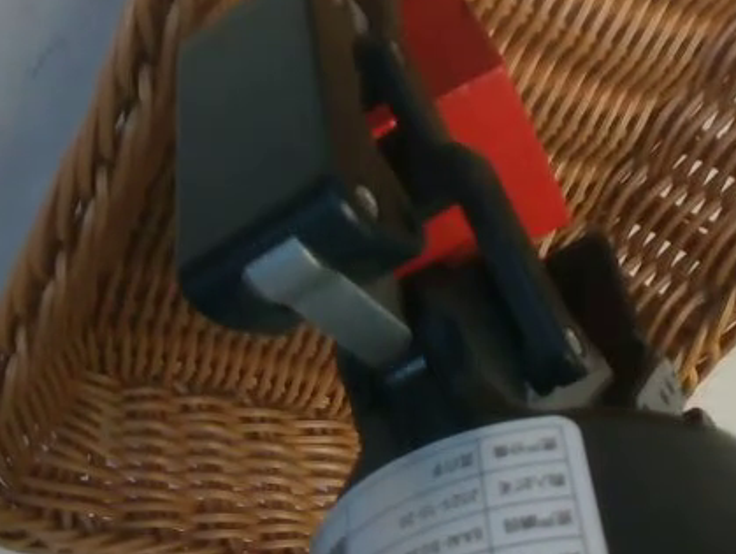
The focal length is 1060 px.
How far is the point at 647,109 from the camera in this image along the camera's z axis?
0.31m

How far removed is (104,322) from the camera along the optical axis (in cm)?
31.5

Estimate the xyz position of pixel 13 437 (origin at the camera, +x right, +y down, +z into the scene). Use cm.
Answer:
(-9.5, 4.3, 28.6)

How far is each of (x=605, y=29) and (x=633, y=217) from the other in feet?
0.19

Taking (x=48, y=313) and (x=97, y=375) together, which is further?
(x=97, y=375)

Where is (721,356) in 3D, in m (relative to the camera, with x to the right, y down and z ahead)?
(0.099, 0.022, 0.304)

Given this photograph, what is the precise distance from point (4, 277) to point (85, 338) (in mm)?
29

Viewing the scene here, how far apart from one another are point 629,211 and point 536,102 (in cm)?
4.6

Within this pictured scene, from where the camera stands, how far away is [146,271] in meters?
0.31

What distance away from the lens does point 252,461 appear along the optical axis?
0.34 metres

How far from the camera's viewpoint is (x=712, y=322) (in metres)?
0.30

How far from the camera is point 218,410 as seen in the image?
0.34m

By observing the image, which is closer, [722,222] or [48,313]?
[48,313]

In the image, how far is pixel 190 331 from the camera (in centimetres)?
32.5

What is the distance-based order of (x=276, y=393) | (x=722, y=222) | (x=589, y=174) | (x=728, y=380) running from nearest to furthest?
(x=722, y=222) → (x=589, y=174) → (x=276, y=393) → (x=728, y=380)

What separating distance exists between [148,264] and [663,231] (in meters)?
0.15

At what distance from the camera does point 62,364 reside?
308 mm

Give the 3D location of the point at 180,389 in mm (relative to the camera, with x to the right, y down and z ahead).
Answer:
(-60, 36, 340)

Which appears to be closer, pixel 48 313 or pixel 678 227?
pixel 48 313

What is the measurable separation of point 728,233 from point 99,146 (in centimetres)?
17.1

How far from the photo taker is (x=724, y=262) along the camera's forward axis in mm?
297

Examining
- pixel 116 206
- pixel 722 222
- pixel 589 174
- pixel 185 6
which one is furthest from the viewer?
pixel 589 174

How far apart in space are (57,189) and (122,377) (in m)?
0.11
